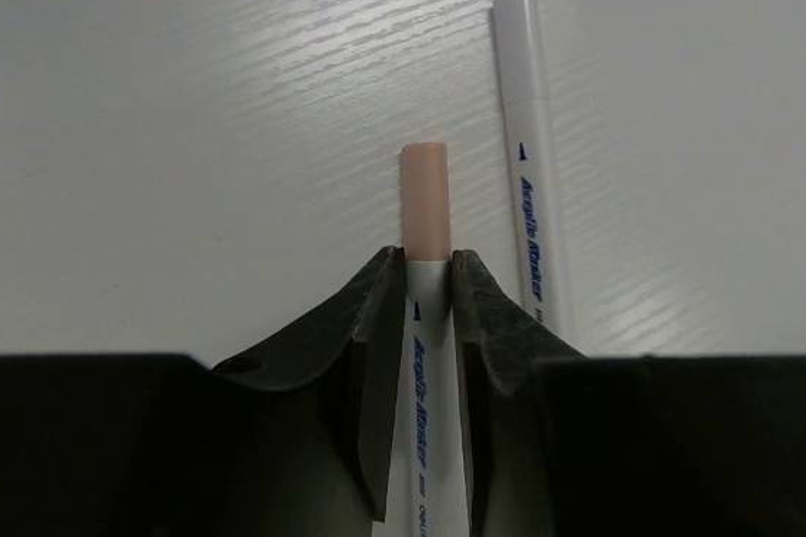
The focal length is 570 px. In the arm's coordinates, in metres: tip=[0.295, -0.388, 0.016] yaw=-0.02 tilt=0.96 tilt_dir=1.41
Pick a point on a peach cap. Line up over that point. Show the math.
Peach cap: at (426, 201)
Spot straight below the gripper: (426, 258)
Error right in the picture: about 0.000 m
Error up in the picture: about 0.015 m
Picture right, in the arm's axes = (cos(yaw), sin(yaw)) = (cos(-0.02), sin(-0.02)) = (1.000, -0.020)
Picture up, in the arm's axes = (-sin(yaw), cos(yaw)) = (0.020, 1.000)
Move = error right * picture right + error up * picture up = 0.000 * (1.000, -0.020) + 0.015 * (0.020, 1.000) = (0.000, 0.015) m
Target = tip + move = (0.295, -0.388) + (0.000, 0.015) = (0.295, -0.373) m
Length of the move = sqrt(0.000^2 + 0.015^2) = 0.015 m
Lined up to begin with (within 0.02 m)? 0.015 < 0.02, so yes
